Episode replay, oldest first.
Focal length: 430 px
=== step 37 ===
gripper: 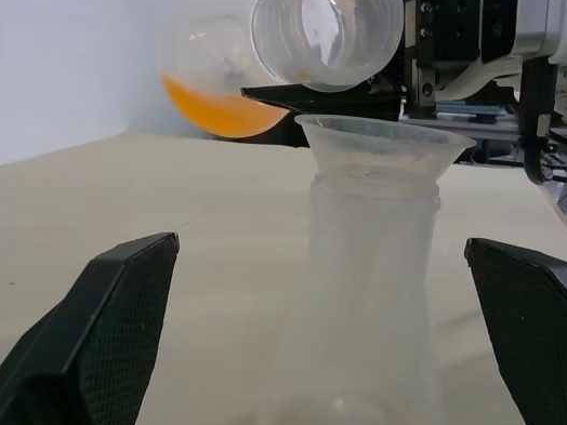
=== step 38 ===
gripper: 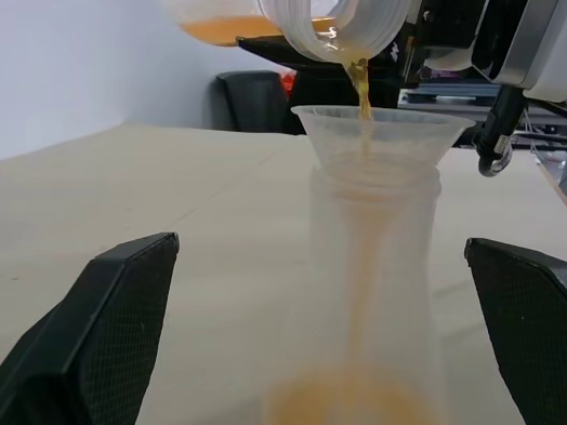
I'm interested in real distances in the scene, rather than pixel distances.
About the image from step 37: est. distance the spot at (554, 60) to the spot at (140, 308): 17.3 cm
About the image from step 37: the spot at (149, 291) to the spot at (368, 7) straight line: 14.1 cm
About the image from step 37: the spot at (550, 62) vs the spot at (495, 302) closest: the spot at (495, 302)
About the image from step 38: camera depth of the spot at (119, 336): 6.8 cm
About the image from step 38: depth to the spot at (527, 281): 7.6 cm
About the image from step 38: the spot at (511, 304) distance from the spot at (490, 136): 13.3 cm
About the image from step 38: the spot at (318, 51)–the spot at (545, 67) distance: 8.1 cm
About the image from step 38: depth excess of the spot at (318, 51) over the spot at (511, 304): 8.2 cm
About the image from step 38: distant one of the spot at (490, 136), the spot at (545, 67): the spot at (490, 136)
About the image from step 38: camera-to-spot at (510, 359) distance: 8.1 cm
